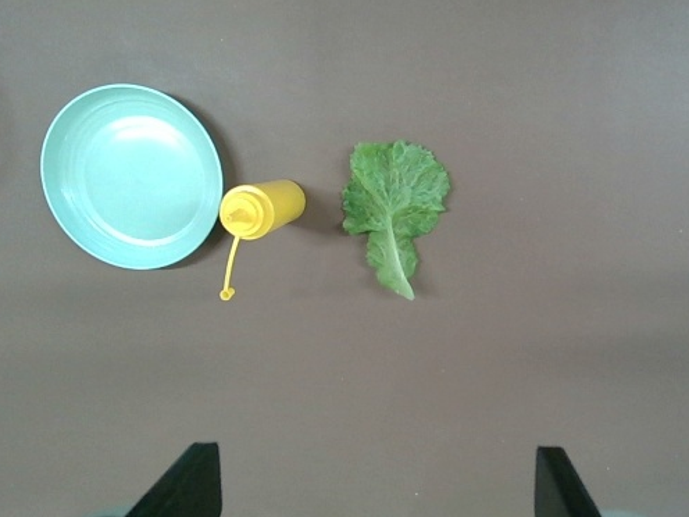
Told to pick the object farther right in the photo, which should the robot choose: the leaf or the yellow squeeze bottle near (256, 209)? the leaf
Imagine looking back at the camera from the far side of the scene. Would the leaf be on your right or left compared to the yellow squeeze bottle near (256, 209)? left
